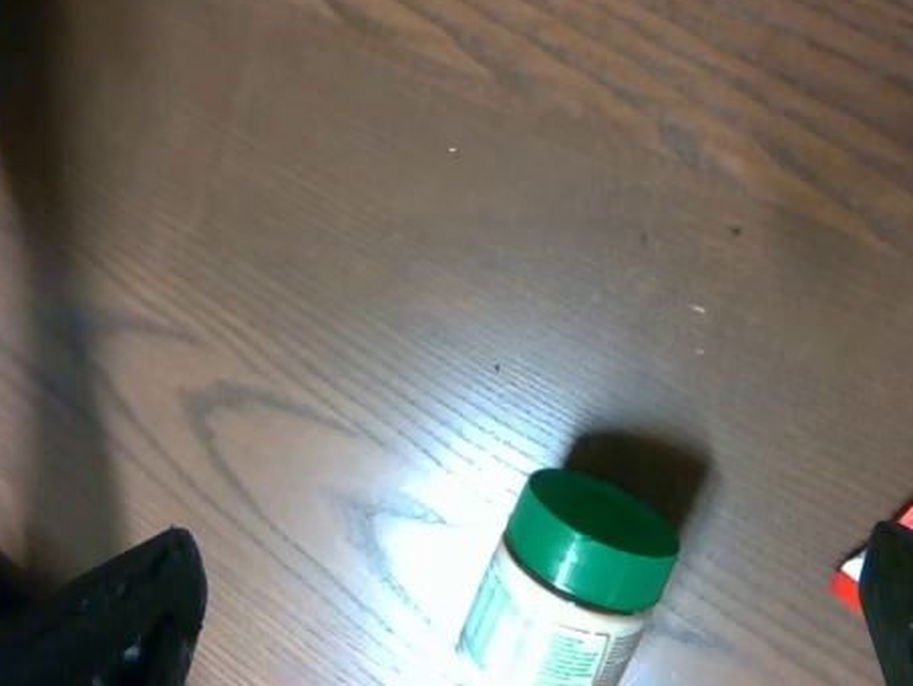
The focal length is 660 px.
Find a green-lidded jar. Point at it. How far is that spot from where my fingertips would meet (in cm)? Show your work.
Where the fingertips would meet: at (519, 587), depth ≈ 9.5 cm
Green-lidded jar: at (582, 562), depth ≈ 23.1 cm
Forward = object depth - fingertip depth = 23.1 - 9.5 = 13.6 cm
Right of the fingertips ≈ 2.2 cm
Down from the fingertips ≈ 4.1 cm
Total distance = √(forward² + right² + down²) = √(13.6² + 2.2² + 4.1²) = 14.4 cm
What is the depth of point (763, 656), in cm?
27.9
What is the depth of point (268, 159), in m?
0.335
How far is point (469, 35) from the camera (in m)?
0.301
